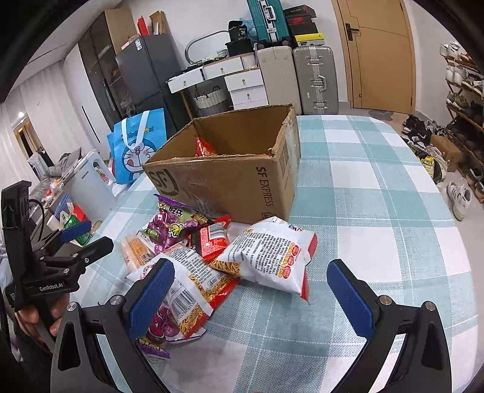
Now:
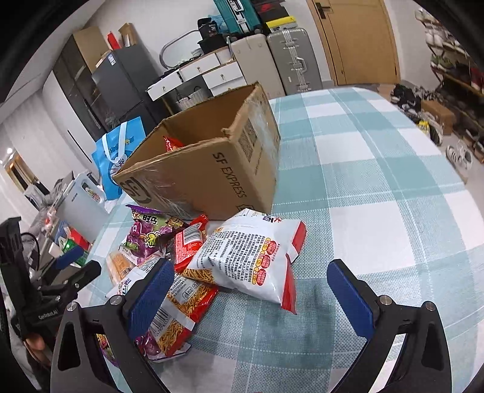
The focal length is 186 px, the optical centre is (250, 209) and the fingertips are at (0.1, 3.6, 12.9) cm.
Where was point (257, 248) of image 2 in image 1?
[284, 249]
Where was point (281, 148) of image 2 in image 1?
[300, 167]
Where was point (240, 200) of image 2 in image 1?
[266, 209]
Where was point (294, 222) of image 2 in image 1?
[309, 234]
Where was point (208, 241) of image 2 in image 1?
[239, 238]
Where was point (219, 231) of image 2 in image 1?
[250, 232]
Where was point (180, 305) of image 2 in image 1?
[204, 292]
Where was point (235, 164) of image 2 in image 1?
[272, 179]
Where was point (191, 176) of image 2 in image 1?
[229, 181]
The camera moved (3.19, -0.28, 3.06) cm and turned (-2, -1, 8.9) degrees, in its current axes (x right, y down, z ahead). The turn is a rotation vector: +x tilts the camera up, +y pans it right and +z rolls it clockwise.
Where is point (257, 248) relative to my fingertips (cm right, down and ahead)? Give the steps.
Same point in image 1: (284, 249)
Lens distortion: small
Corrected for the turn = (284, 249) rotated by (2, 1, -8.9) degrees = (292, 236)
Parallax in x = 292 − 257 = 35 px
Pixels from centre = 292 − 250 = 42 px
Depth = (focal length × move right − pixels from centre × move ahead) / parallax = (186 × 3.19 − 42 × 3.06) / 35 = (593.34 − 128.52) / 35 = 464.82 / 35 = 13.3 cm
Right of the camera = (x − centre x) × depth / focal length = (257 − 250) × 13.3 / 186 = 0.5 cm
Down from the camera = (y − centre y) × depth / focal length = (248 − 209) × 13.3 / 186 = 2.8 cm
Offset = (right, down, depth) − fingertips = (0.5, 2.8, 13.3) − (0.1, 3.6, 12.9) = (0.4, -0.8, 0.4) cm
Between the fingers? maybe
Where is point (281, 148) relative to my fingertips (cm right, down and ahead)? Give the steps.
Same point in image 1: (300, 167)
Lens distortion: too large to triangulate
Depth ≈ 29.6 cm
Right of the camera ≈ 5.0 cm
Down from the camera ≈ -10.1 cm
Offset = (right, down, depth) − fingertips = (5.0, -10.1, 29.6) − (0.1, 3.6, 12.9) = (4.9, -13.7, 16.7) cm
Between the fingers? no
